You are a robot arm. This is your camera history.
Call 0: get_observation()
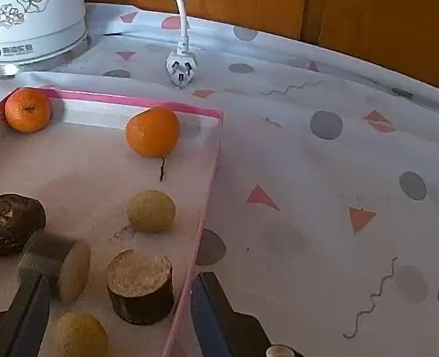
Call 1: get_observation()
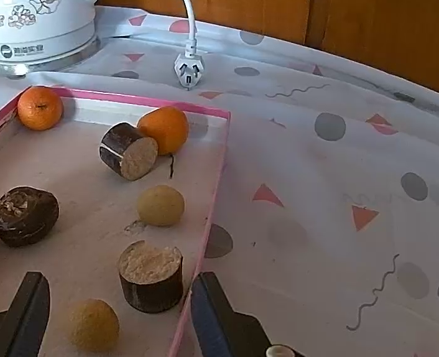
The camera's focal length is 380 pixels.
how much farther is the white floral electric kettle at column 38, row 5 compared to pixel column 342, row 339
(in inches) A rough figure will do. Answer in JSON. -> {"estimate_in": 6}
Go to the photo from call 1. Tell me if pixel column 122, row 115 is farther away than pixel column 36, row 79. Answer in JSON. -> {"estimate": false}
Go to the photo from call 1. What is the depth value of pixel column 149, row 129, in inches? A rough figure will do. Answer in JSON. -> {"estimate_in": 11}
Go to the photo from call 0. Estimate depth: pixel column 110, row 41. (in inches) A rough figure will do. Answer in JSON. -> {"estimate_in": 18}
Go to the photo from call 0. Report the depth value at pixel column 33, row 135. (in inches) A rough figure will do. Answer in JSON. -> {"estimate_in": 12}
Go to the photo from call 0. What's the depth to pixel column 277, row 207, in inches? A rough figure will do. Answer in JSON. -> {"estimate_in": 11}
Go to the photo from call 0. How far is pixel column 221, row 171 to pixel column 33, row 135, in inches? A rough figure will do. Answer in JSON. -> {"estimate_in": 6}
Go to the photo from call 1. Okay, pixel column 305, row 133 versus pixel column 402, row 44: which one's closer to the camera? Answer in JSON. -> {"estimate": "pixel column 305, row 133"}
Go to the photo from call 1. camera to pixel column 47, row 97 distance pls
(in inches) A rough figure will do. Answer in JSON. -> {"estimate_in": 12}
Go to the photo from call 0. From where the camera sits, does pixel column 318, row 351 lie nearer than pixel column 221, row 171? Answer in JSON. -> {"estimate": true}
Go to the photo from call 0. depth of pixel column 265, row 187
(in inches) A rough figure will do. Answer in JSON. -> {"estimate_in": 11}
